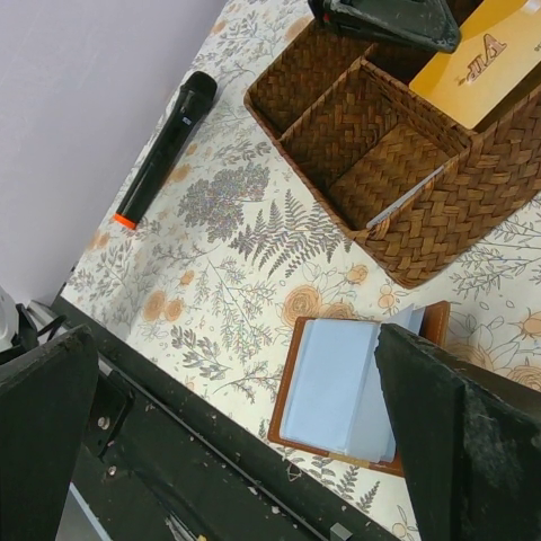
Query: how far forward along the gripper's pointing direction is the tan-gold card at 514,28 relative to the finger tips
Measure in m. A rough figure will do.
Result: about 0.21 m
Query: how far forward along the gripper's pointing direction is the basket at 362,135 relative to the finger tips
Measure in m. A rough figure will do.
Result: about 0.29 m
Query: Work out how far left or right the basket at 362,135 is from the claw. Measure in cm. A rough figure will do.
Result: 11 cm right
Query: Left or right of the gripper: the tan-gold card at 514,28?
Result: right
